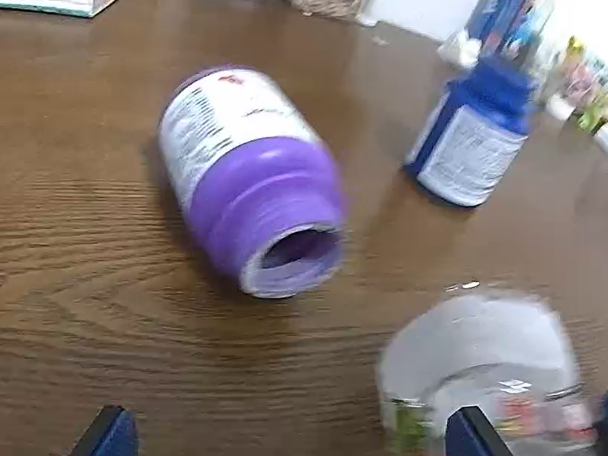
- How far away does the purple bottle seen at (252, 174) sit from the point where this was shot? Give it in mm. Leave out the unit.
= 162
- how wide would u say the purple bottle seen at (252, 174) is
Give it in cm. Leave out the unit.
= 6.2
